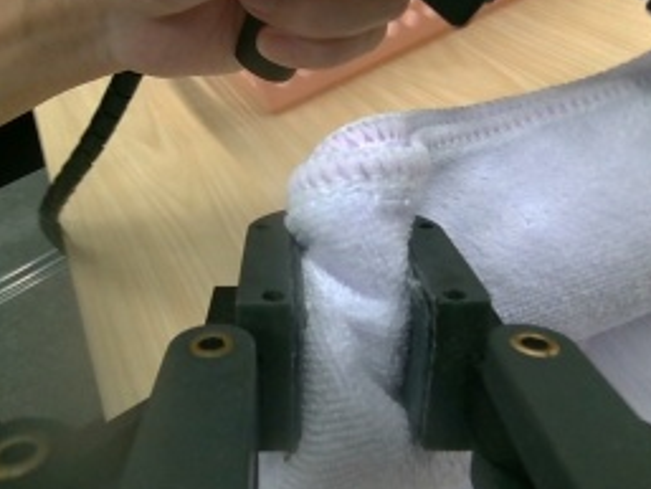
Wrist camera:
- Looking at this photo, what's the depth of the towel seen at (x=576, y=211)? Answer in a sentence.
- The towel seen at (x=576, y=211) is at a depth of 13.6 centimeters.
- Is it the spot at pixel (x=29, y=267) or the spot at pixel (x=284, y=378) that's closer to the camera? Answer in a sentence.
- Between the spot at pixel (x=29, y=267) and the spot at pixel (x=284, y=378), the lens is nearest to the spot at pixel (x=284, y=378).
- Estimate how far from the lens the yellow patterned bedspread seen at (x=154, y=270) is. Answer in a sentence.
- I don't see any yellow patterned bedspread in this image.
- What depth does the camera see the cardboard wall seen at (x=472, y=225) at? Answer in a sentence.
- This image doesn't seem to have a cardboard wall in it.
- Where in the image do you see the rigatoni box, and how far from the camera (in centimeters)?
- I can't see the rigatoni box here.
